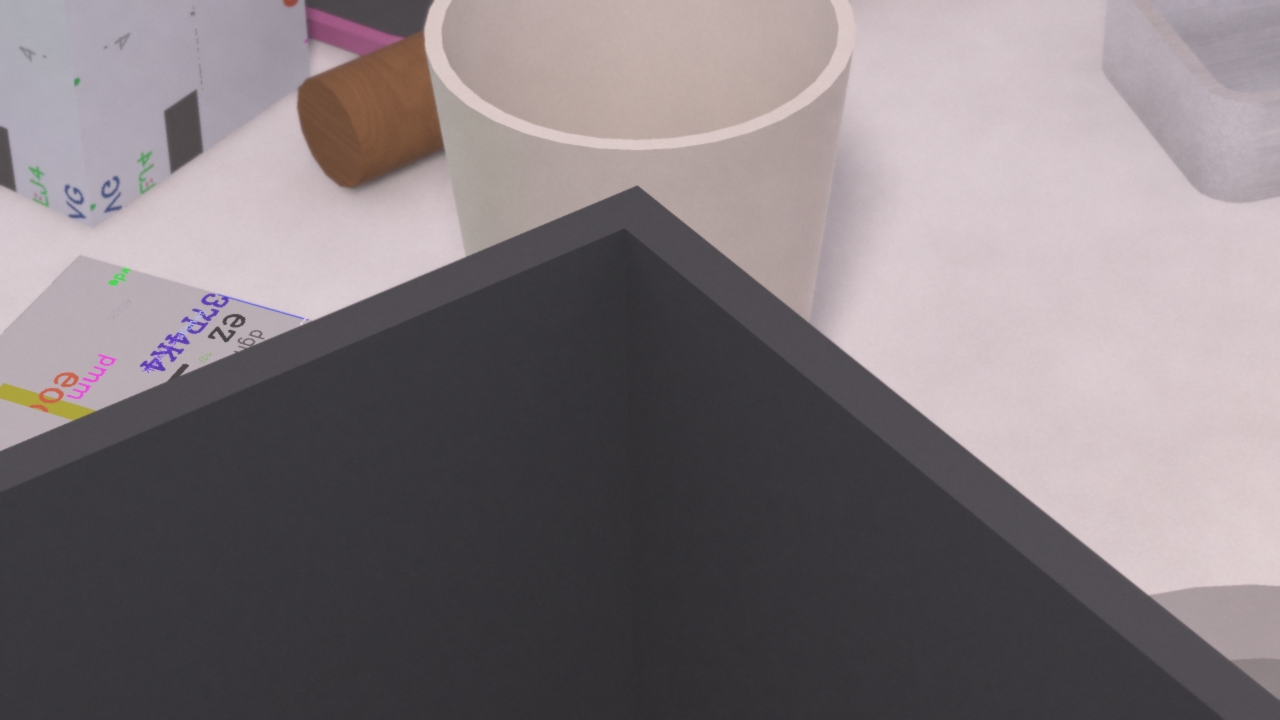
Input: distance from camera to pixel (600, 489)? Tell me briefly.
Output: Close to 495 millimetres.
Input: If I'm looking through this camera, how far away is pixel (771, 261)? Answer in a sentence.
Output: Pixel (771, 261) sits about 638 millimetres away.
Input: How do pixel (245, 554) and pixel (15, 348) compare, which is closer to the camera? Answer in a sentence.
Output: Pixel (245, 554) is nearer the lens.
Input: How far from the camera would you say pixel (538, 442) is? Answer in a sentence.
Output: Its depth is about 483 millimetres.
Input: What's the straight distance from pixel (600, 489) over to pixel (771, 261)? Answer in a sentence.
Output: It's about 150 millimetres.
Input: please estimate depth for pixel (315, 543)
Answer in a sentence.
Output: I'd say 467 millimetres.
